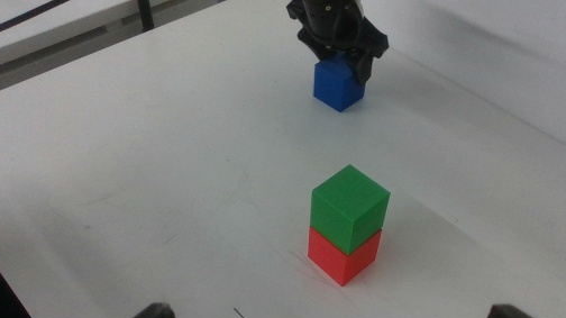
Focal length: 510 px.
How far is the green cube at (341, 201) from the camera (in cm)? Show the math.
Actual size ≈ 6.9 cm
Opposite edges: (321, 184), (377, 232)
Size in pixels = √((377 − 321)² + (232 − 184)²) = 74 px
Distance from the camera = focal length × actual size ÷ size in pixels = 510 × 6.9 ÷ 74 = 47.6 cm
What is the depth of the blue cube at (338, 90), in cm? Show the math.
Actual size ≈ 7.1 cm
Opposite edges: (319, 62), (349, 106)
Size in pixels = √((349 − 319)² + (106 − 62)²) = 53 px
Distance from the camera = focal length × actual size ÷ size in pixels = 510 × 7.1 ÷ 53 = 68.3 cm
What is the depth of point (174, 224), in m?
0.540
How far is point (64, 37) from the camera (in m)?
0.803
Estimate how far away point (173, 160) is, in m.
0.605
